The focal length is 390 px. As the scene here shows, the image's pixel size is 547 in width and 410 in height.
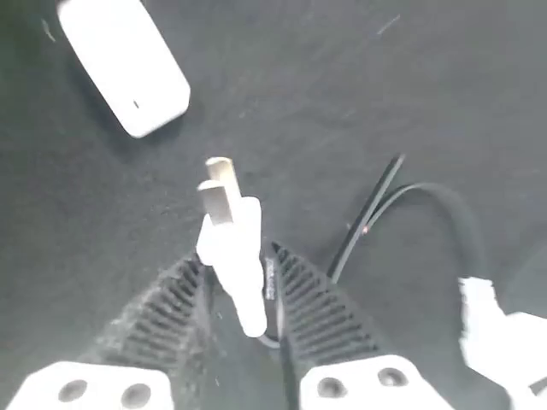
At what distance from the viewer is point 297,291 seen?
0.103 metres

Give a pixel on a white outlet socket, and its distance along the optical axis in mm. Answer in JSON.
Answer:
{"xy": [124, 64], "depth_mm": 156}

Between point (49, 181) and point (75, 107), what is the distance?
34 mm

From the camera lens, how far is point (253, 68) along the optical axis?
7.13 inches

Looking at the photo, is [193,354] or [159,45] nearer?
[193,354]

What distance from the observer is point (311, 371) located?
0.076 m

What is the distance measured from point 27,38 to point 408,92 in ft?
0.580

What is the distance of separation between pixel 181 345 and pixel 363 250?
0.470 ft

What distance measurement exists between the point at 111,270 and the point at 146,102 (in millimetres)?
78

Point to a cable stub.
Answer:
(504, 333)

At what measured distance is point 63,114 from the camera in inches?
6.51

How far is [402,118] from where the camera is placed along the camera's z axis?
0.204 metres

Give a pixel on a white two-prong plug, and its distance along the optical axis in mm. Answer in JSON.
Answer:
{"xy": [231, 239], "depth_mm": 110}

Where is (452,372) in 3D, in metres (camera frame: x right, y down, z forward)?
(0.111, 0.105, 0.235)

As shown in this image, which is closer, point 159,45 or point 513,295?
point 159,45

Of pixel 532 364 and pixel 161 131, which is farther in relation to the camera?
pixel 532 364

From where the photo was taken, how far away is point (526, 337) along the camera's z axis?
222mm

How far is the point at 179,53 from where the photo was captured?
0.173 m

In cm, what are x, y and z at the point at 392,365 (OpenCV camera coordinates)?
(2.5, 3.3, 7.8)

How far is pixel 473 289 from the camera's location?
22.5cm
